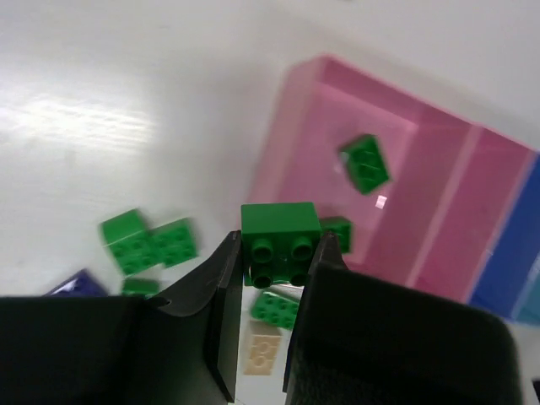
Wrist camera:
If a vertical line swept across the image from right to left, which would it hit last: the green brick located at column 126, row 236 or the dark green lego located at column 272, row 308?
[1] the dark green lego
[2] the green brick
[2] the green brick
Cropping away the half of the image with the green brick located at column 126, row 236, which half would be kept, left or right?
[1] right
[2] left
[1] right
